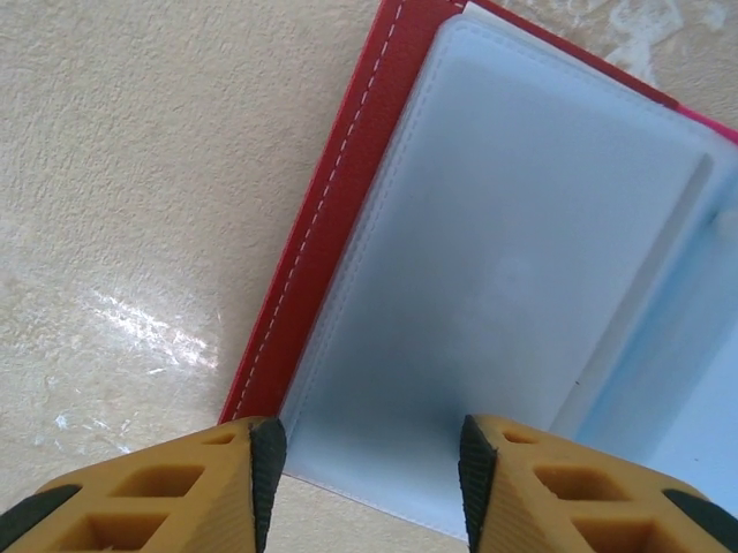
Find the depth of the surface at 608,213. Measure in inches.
3.3 inches

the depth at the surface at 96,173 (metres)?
0.091 metres

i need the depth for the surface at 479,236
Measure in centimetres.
8.3 centimetres

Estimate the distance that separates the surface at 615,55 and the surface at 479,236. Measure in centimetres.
4.4 centimetres

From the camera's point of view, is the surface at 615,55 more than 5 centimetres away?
yes

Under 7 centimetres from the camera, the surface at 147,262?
no

